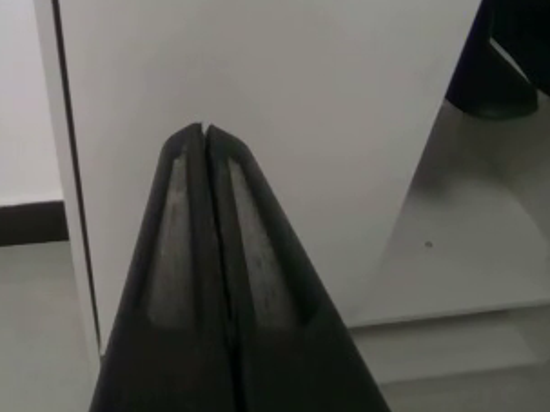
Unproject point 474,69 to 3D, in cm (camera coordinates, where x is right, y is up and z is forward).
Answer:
(14.9, 10.5, 48.7)

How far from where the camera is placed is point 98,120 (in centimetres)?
31.1

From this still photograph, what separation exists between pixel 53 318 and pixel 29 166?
17.6cm

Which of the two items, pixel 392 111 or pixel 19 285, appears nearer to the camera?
pixel 392 111

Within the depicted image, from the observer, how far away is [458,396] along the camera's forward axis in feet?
2.242

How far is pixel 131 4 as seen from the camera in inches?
10.69

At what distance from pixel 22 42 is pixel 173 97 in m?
0.305

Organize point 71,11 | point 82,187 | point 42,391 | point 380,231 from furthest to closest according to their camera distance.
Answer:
point 42,391, point 380,231, point 82,187, point 71,11

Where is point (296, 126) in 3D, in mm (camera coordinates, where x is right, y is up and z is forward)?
(12, 48, 364)

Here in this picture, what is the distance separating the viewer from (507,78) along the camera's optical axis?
1.590ft

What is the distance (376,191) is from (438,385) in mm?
339

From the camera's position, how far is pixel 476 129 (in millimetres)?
757

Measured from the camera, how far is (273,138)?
36.4 cm

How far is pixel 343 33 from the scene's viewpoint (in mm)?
326

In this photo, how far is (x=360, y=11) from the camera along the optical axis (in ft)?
1.050

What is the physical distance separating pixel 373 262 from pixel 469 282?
16.6 centimetres

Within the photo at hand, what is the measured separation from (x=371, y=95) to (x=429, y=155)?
0.388m

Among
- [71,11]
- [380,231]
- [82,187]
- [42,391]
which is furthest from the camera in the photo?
[42,391]

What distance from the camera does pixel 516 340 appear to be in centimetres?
71.3

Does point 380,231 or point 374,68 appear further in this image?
point 380,231

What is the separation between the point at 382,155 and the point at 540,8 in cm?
26.2

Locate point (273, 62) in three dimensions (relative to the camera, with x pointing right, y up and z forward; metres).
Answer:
(-0.002, 0.078, 0.324)

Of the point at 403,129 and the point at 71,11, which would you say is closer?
the point at 71,11
